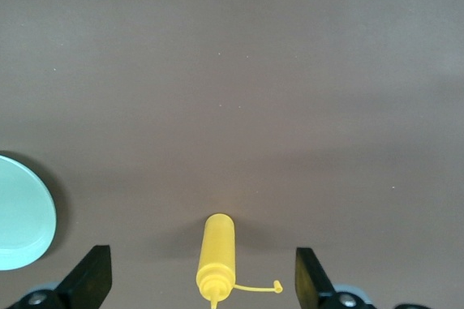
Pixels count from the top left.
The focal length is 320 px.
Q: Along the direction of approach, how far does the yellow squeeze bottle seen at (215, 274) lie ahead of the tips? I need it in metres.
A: 0.193 m
